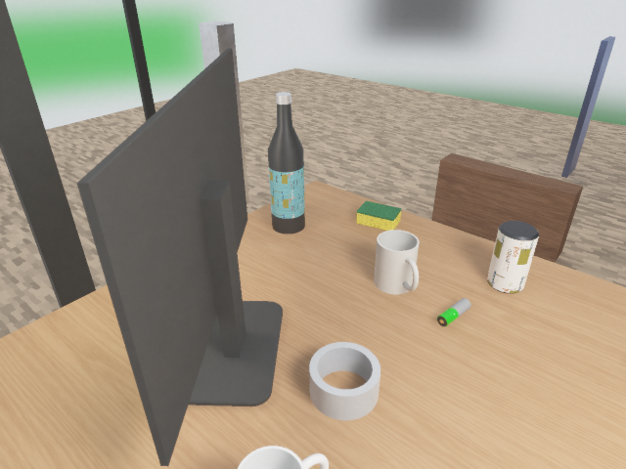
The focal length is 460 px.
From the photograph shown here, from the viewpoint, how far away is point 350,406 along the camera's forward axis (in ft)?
1.996

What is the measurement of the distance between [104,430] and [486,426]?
50.6 cm

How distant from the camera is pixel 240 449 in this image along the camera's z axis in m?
0.586

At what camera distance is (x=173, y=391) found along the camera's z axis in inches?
19.01

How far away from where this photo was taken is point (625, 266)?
95.35 inches

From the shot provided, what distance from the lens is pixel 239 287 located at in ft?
2.268

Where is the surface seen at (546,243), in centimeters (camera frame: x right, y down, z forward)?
(122.9, 4.9, 243.9)

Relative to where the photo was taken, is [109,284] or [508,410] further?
[508,410]

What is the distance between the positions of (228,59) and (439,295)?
0.544 m

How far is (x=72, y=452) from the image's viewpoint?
584 mm

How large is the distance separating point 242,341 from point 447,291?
1.278 ft

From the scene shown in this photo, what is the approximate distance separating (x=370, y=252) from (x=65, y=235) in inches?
56.34

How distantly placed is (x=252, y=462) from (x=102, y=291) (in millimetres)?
522

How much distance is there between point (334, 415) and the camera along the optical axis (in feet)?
2.039

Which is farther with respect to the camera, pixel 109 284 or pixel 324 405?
pixel 324 405

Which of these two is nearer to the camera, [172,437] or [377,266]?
[172,437]

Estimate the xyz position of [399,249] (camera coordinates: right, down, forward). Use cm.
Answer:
(16.5, 2.9, 88.4)

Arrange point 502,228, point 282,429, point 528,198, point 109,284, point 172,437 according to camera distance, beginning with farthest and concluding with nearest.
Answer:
point 528,198 > point 502,228 > point 282,429 > point 172,437 > point 109,284

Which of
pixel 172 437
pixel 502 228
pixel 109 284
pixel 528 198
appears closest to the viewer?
pixel 109 284

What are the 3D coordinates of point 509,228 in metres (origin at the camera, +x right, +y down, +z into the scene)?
(0.345, -0.011, 0.815)

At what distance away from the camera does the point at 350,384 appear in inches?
26.55

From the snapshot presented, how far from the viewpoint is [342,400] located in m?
0.601

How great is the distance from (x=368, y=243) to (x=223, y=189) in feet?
1.565
